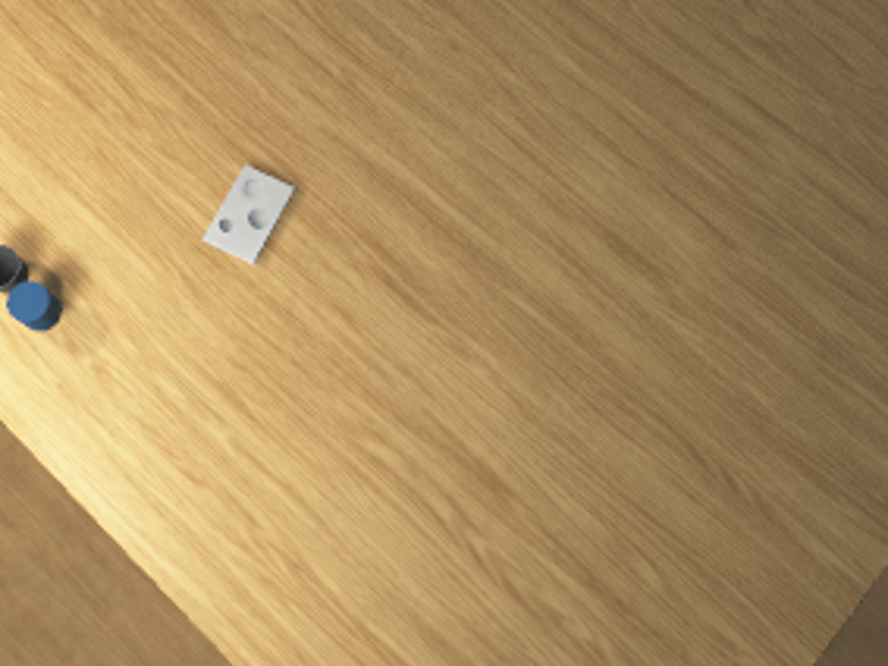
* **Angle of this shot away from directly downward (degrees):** 13
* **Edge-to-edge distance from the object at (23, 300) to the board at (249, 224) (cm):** 16
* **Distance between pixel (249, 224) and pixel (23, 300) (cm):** 24
